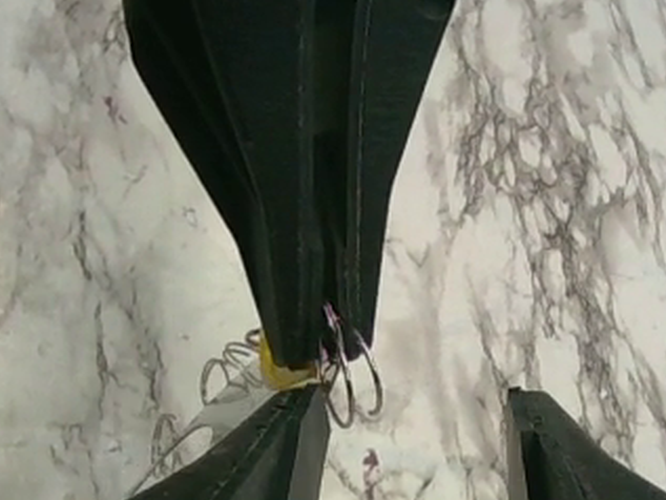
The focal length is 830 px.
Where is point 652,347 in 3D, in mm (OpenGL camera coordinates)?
(227, -69, -561)

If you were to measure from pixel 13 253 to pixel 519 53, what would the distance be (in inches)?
15.64

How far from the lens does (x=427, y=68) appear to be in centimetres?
14.3

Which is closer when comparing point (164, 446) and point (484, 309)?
point (164, 446)

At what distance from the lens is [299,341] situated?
16.6 centimetres

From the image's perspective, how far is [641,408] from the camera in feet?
1.731

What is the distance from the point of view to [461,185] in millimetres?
505

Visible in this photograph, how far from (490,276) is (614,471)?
400 millimetres

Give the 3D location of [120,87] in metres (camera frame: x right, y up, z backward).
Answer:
(-0.095, 0.073, -0.394)

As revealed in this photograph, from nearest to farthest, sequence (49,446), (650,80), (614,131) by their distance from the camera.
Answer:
(49,446) < (614,131) < (650,80)

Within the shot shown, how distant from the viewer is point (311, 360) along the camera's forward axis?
170 millimetres

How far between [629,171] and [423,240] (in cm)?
25.0

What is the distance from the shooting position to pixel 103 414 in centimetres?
33.0

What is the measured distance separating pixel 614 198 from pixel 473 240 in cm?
17.1

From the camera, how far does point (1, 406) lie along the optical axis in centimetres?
31.1

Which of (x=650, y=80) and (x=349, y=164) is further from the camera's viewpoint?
(x=650, y=80)

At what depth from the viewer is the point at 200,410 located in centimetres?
34.9

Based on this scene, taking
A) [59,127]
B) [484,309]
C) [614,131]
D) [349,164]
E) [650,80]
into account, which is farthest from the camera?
[650,80]

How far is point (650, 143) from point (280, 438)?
0.627 metres

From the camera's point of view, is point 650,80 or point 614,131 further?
point 650,80

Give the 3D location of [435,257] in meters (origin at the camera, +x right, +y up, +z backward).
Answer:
(0.059, -0.004, -0.469)

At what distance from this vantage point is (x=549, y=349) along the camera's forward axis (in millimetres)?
495

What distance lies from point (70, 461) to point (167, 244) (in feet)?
0.338
